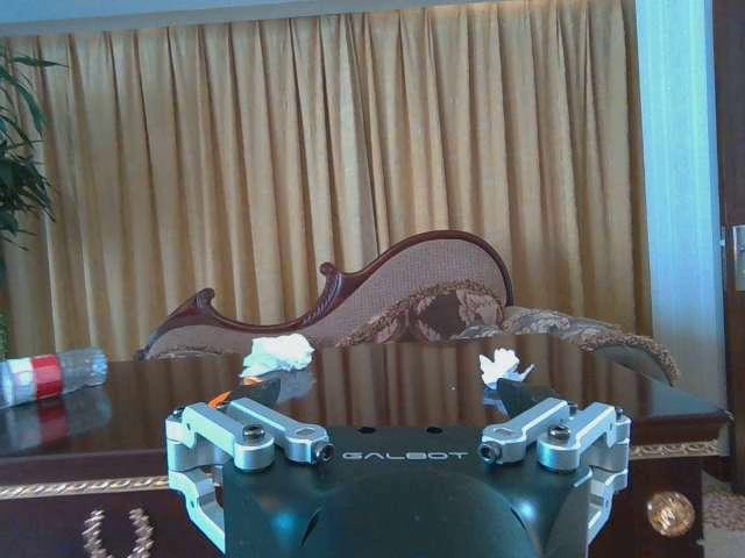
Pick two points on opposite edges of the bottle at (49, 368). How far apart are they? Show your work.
Real size ~ 5.9 cm
Edge pixels: (46, 354), (56, 395)
Size in the image = sqrt((56 - 46)**2 + (395 - 354)**2) = 42 px
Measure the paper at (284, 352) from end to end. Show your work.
Real size ~ 10.3 cm
Edge pixels: (246, 357), (313, 350)
Size in the image = sqrt((313 - 246)**2 + (357 - 350)**2) = 67 px
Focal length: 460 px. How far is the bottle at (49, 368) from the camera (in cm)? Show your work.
Depth = focal length * real size / size in the image = 460 * 5.9 / 42 = 64.6 cm
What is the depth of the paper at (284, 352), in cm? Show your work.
Depth = focal length * real size / size in the image = 460 * 10.3 / 67 = 70.7 cm
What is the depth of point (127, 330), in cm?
261.5
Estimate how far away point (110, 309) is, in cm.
258.5
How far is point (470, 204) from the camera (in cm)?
257.4
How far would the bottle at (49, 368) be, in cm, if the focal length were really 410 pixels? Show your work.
Depth = focal length * real size / size in the image = 410 * 5.9 / 42 = 57.6 cm
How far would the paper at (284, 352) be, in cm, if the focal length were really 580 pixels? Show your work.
Depth = focal length * real size / size in the image = 580 * 10.3 / 67 = 89.2 cm
